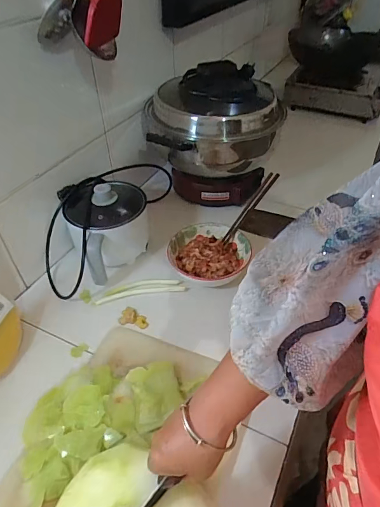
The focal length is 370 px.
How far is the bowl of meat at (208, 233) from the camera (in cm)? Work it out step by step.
Opposite edges: (166, 255), (252, 255)
True size: about 18.9 cm
Size in pixels = 252 - 166 = 86 px
Distance from the camera = focal length * true size / size in pixels = 370 * 18.9 / 86 = 81.3 cm
